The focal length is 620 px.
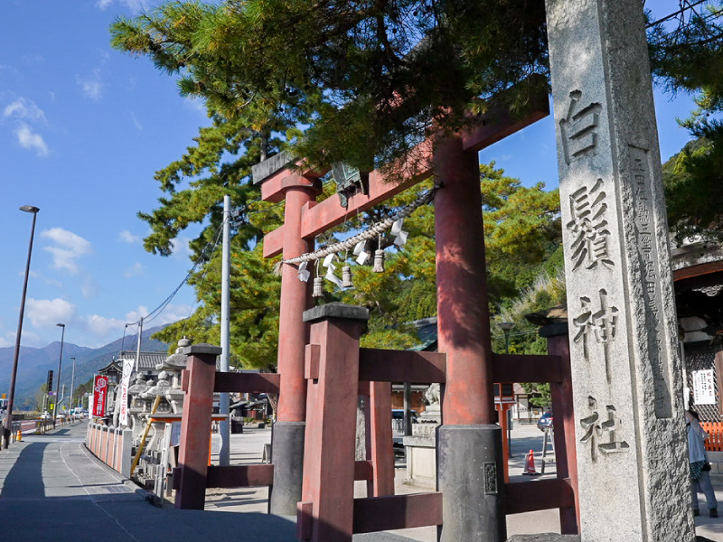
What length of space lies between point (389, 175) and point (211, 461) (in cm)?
1057

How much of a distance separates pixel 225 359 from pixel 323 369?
8.31 meters

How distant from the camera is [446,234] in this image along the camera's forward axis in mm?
6523

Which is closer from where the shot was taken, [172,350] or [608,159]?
[608,159]

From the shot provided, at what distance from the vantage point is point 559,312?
574 inches

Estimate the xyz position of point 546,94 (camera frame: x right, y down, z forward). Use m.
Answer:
(1.71, -1.64, 5.74)

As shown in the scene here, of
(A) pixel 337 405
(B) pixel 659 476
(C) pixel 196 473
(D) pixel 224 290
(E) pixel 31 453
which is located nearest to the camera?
(B) pixel 659 476

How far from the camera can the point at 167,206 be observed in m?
23.8

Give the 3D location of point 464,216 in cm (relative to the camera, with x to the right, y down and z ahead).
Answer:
(109, -57, 650)

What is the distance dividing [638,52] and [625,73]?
0.28 metres

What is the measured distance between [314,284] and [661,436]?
5.86 meters

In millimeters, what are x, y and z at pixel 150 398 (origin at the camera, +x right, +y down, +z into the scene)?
(-4684, 2841, 13957)

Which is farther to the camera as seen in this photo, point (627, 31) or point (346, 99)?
point (346, 99)

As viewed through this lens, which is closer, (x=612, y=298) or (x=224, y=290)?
(x=612, y=298)

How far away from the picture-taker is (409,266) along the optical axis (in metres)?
14.1

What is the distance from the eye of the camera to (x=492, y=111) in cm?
623

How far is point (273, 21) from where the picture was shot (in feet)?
15.7

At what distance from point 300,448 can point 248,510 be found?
4.37 feet

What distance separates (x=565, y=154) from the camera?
4.43m

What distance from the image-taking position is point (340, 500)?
5.31m

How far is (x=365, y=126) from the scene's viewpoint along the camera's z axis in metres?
5.47

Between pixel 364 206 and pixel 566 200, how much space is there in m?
3.76

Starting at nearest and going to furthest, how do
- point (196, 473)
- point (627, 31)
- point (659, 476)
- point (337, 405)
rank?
point (659, 476) < point (627, 31) < point (337, 405) < point (196, 473)
